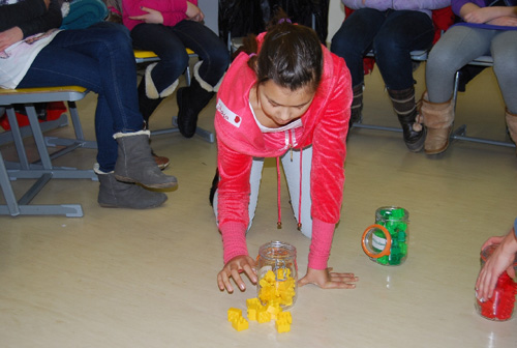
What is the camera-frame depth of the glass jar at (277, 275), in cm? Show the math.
Edge pixels: (283, 242), (283, 309)
Physical size across the view ≈ 17.7 cm
Size in pixels = 309 − 242 = 67 px
Focal length ≈ 530 px
Depth = focal length × physical size ÷ size in pixels = 530 × 17.7 ÷ 67 = 140.0 cm
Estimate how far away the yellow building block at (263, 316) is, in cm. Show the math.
Edge pixels: (256, 316), (271, 316)
Physical size across the view ≈ 3.7 cm
Size in pixels = 271 − 256 = 15 px
Depth = focal length × physical size ÷ size in pixels = 530 × 3.7 ÷ 15 = 130.7 cm
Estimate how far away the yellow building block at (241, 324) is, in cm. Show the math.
Edge pixels: (232, 327), (247, 321)
Physical size across the view ≈ 4.2 cm
Size in pixels = √((247 − 232)² + (327 − 321)²) = 16 px
Depth = focal length × physical size ÷ size in pixels = 530 × 4.2 ÷ 16 = 139.1 cm
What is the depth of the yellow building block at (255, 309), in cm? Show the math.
Edge pixels: (254, 297), (254, 320)
Physical size across the view ≈ 6.1 cm
Size in pixels = 320 − 297 = 23 px
Depth = focal length × physical size ÷ size in pixels = 530 × 6.1 ÷ 23 = 140.6 cm
